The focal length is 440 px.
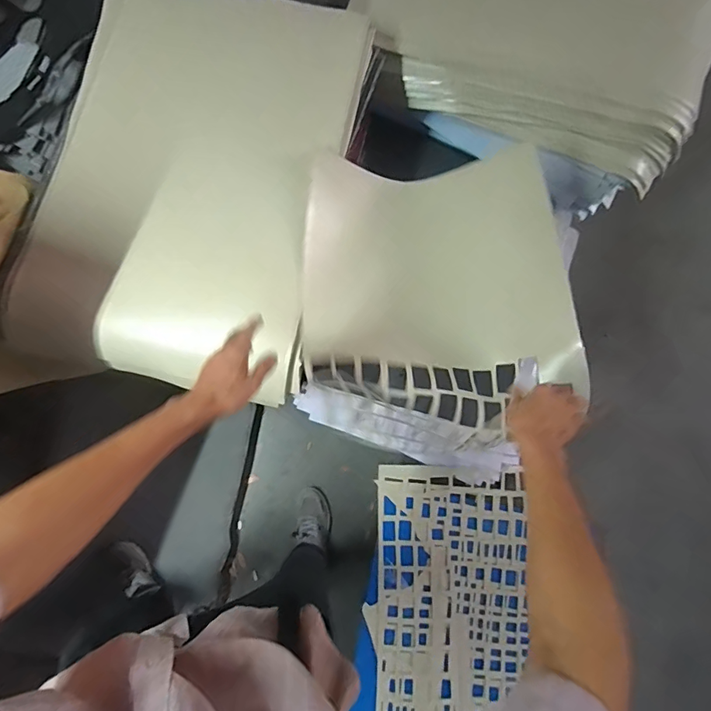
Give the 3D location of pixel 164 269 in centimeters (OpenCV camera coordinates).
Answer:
(-38.2, -17.1, 87.3)

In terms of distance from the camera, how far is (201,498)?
1.289 meters

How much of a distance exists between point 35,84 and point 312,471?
1.278 metres

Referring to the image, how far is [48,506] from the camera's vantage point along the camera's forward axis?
381mm

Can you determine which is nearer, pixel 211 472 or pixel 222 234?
pixel 222 234

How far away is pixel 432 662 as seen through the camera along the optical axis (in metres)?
1.152

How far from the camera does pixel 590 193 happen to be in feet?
4.184

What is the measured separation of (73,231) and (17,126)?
0.466 m

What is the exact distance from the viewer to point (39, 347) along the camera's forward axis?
100.4 cm

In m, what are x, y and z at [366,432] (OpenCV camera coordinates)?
(0.028, 0.201, 1.135)

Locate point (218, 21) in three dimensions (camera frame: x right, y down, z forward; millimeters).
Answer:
(-296, -722, 943)

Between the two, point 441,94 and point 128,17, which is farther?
point 441,94

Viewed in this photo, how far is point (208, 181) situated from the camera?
91.3cm

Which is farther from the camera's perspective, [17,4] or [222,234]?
[17,4]

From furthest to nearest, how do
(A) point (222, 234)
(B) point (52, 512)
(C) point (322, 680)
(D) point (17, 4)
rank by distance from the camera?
(D) point (17, 4) > (A) point (222, 234) > (C) point (322, 680) > (B) point (52, 512)

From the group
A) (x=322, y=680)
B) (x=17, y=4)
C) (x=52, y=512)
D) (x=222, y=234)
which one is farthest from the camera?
(x=17, y=4)

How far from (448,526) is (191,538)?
2.413 ft

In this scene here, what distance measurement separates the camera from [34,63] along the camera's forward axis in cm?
107.3

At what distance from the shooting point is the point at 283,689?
33.9 centimetres

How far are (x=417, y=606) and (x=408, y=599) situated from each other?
30mm

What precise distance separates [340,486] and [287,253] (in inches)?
31.83

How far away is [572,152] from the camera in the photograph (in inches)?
47.49

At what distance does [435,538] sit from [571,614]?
0.927 m
